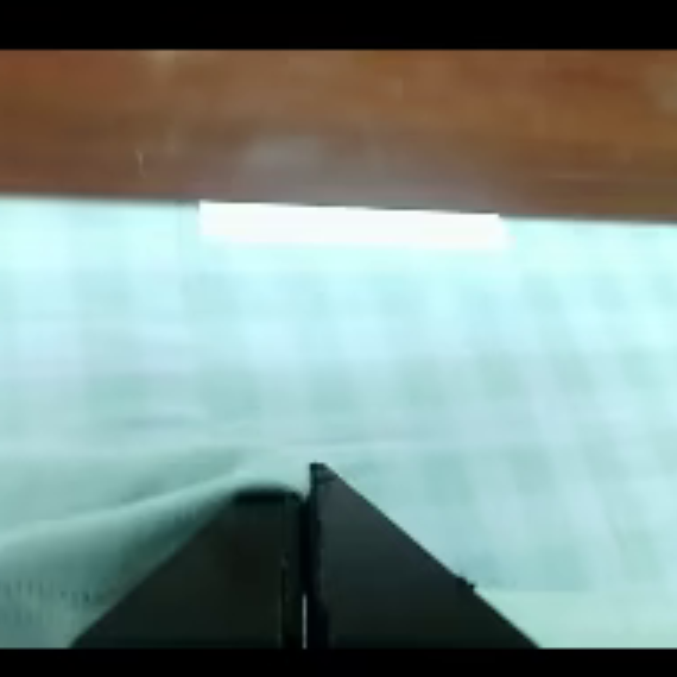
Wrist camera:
**What's the distance to the point at <486, 201> from the camera position?**
roughly 78.4 cm

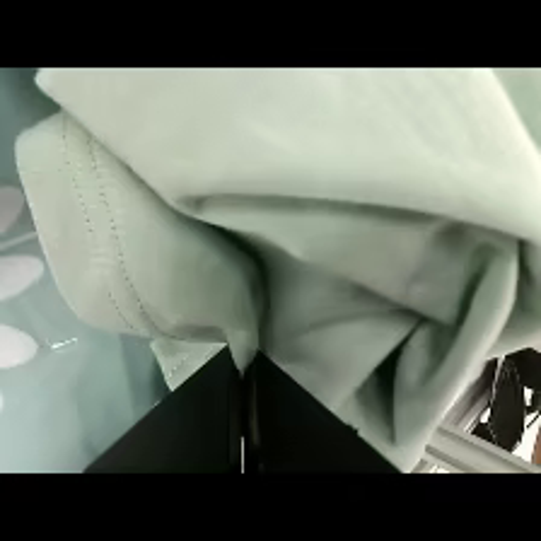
**What's the distance to the point at <80, 460> from the camera position?**
roughly 20.7 cm

